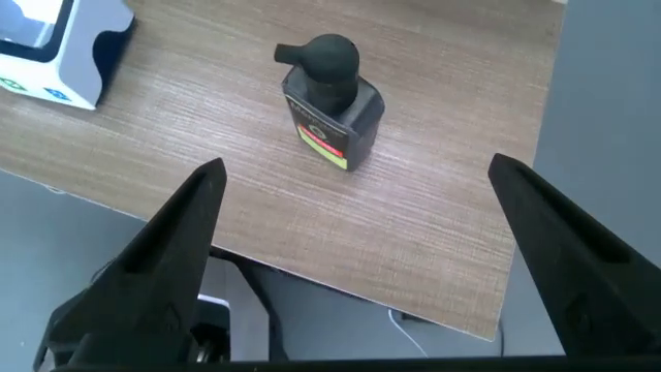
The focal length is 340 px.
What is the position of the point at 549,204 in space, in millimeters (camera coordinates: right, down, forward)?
(59, 5, 90)

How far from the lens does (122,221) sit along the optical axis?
40.51 inches

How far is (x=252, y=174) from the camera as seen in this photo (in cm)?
31.3

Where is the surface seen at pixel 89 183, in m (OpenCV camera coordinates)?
(-0.226, -0.002, 0.314)

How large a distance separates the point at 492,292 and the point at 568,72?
1087 mm

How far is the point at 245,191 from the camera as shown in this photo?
309 millimetres

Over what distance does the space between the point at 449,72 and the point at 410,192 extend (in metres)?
0.13

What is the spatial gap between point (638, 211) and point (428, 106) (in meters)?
1.11

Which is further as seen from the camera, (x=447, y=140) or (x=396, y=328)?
(x=396, y=328)

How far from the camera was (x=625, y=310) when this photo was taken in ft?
0.21

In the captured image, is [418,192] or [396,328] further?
[396,328]

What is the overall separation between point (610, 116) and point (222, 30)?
122.5cm

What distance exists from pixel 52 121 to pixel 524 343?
3.786ft

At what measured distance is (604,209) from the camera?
1025mm

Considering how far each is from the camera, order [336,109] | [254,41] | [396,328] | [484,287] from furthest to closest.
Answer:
[396,328] > [254,41] > [484,287] > [336,109]

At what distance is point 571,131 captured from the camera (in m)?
1.05

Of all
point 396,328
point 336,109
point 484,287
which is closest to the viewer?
point 336,109

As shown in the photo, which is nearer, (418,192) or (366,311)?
(418,192)

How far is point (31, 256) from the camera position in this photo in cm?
101.9

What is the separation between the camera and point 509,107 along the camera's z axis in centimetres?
32.4

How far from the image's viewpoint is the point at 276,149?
318 millimetres

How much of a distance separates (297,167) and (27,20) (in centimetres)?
26.0

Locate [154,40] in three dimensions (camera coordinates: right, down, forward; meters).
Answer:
(-0.182, -0.149, 0.346)
